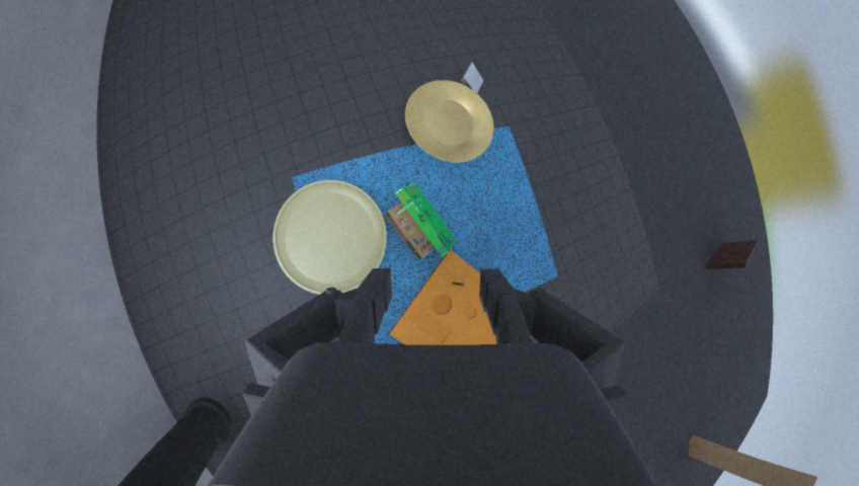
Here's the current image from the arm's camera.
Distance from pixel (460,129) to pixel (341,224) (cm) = 27.3
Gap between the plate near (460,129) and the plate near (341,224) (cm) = 12.1
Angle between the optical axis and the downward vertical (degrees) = 15
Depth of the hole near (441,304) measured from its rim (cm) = 0.7
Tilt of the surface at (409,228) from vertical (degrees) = 90
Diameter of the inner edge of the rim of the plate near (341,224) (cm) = 17.4
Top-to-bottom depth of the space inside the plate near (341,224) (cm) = 1.0
